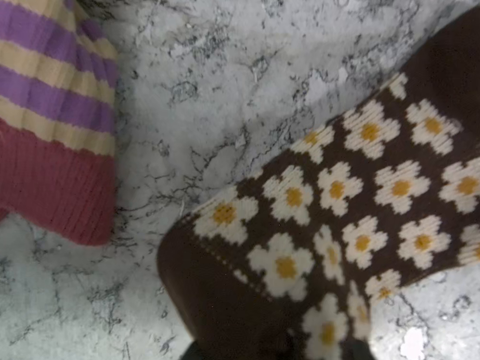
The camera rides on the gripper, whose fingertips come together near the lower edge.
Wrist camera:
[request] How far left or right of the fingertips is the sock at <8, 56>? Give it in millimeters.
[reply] 91mm left
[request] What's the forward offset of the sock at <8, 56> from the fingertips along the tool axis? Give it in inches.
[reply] 2.1in
